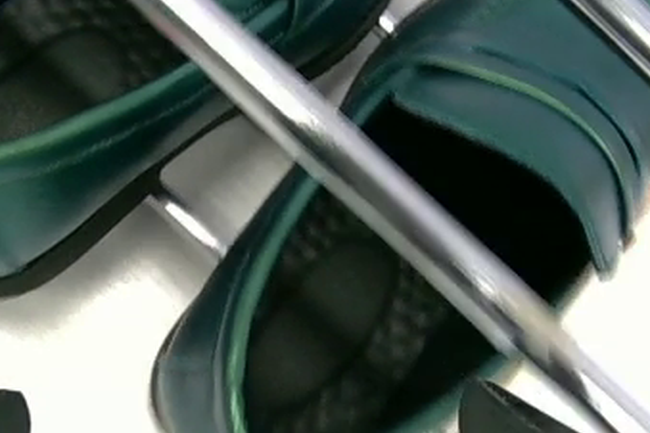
how far left or right do the fingers have to go to be in line with the loafers near [514, 108]
Use millimeters. Answer in a sentence.
=> The horizontal offset in the image from the tool tip to the loafers near [514, 108] is 72 millimetres right.
How much reach is still needed along the approach axis to get level with the loafers near [514, 108], in millimeters? Answer in a sentence.
=> The loafers near [514, 108] lie ahead of the gripper tips, along the gripper axis, by 89 millimetres.
